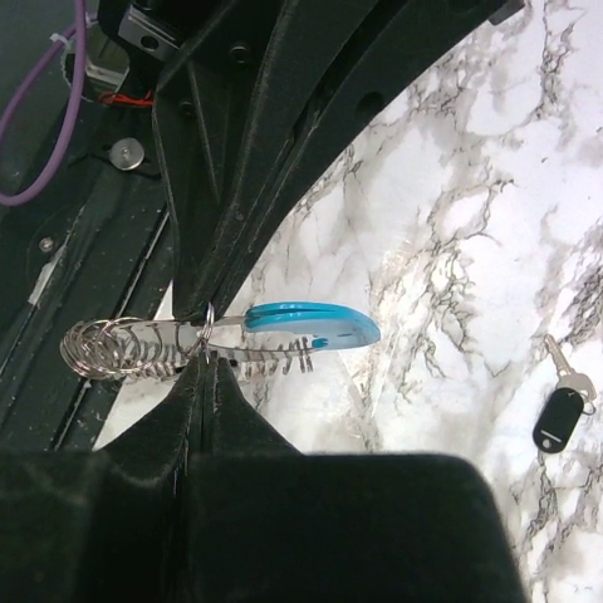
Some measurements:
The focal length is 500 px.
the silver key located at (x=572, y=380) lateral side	Right
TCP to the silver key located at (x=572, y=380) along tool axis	4.0 inches
